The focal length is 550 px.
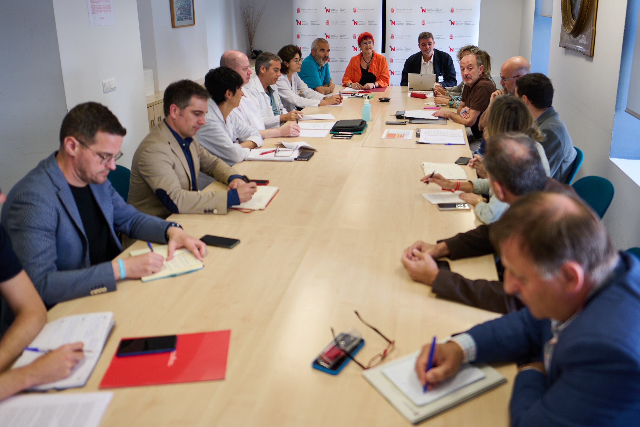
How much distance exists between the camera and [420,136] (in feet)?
14.5

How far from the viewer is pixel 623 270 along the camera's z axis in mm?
1186

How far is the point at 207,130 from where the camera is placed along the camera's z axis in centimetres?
372

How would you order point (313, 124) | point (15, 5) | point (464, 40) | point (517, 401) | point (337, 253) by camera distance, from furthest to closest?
point (464, 40)
point (313, 124)
point (15, 5)
point (337, 253)
point (517, 401)

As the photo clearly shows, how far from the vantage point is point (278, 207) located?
9.63ft

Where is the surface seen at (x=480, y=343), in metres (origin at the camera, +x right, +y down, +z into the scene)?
(0.46, 0.37, 1.61)

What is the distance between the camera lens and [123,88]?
5181 mm

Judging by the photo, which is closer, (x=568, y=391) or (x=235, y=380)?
(x=568, y=391)

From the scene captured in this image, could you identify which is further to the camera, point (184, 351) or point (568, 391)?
point (184, 351)

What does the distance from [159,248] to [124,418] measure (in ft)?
3.53

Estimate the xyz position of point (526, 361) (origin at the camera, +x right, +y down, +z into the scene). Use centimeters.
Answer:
(61, 44, 165)

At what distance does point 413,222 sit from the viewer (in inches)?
106

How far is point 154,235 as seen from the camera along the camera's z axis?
2.51 meters

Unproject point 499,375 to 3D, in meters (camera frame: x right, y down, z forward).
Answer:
(0.51, 0.46, 1.58)

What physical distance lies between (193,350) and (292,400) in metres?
0.39

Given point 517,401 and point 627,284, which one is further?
point 517,401

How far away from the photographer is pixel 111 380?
1605 millimetres

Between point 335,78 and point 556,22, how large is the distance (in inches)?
164

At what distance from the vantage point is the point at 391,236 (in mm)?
2531

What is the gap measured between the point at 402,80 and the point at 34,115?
4.87 meters

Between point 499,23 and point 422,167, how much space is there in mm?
7728

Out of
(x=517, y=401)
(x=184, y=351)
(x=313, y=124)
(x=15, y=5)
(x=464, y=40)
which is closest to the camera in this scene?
(x=517, y=401)

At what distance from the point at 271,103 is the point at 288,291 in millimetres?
3786
